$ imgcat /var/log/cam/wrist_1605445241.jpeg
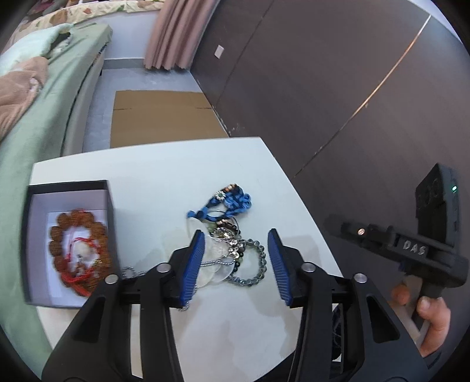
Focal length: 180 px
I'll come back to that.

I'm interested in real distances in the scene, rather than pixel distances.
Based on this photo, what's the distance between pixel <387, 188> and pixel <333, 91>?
15.6 inches
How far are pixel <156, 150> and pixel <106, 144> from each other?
27.4 inches
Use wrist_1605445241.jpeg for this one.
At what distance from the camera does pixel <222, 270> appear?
8.0 inches
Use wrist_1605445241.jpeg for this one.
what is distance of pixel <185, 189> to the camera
9.7 inches
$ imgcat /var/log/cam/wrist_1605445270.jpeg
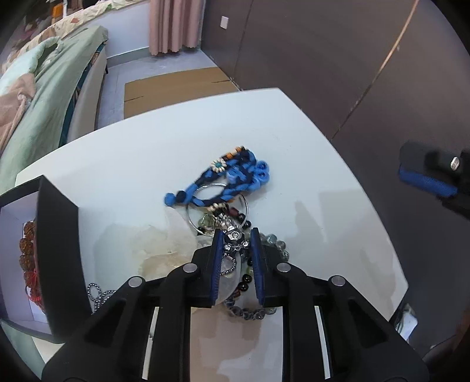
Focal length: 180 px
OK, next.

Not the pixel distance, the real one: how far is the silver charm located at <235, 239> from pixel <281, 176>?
3.5 inches
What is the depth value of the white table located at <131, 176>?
6.0 inches
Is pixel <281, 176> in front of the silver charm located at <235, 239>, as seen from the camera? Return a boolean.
false
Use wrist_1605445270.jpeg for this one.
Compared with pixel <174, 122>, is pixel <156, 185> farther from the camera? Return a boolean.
false
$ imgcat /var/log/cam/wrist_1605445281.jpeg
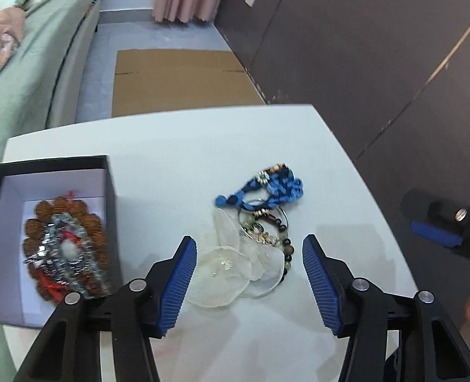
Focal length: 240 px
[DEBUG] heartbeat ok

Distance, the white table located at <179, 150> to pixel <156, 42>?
50.1 inches
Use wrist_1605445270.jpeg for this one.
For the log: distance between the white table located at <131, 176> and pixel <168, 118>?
3.3 inches
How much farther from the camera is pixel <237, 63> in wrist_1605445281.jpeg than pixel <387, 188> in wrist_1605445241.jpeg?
30.3 inches
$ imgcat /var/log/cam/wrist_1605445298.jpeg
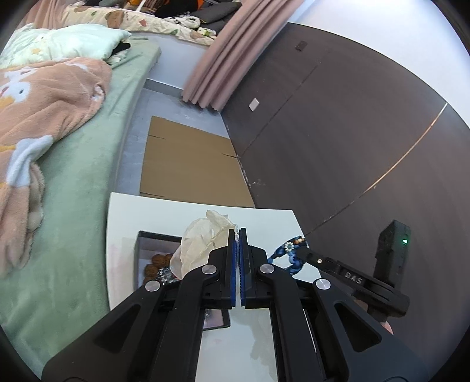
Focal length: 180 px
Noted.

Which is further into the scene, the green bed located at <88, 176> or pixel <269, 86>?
pixel <269, 86>
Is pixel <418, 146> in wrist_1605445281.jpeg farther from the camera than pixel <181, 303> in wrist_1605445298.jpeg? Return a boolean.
true
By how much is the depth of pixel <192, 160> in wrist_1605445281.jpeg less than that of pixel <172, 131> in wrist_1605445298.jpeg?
36.8 inches
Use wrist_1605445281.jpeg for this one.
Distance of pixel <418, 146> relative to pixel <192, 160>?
23.2 inches
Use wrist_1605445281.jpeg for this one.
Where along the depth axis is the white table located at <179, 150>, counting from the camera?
9.6 inches
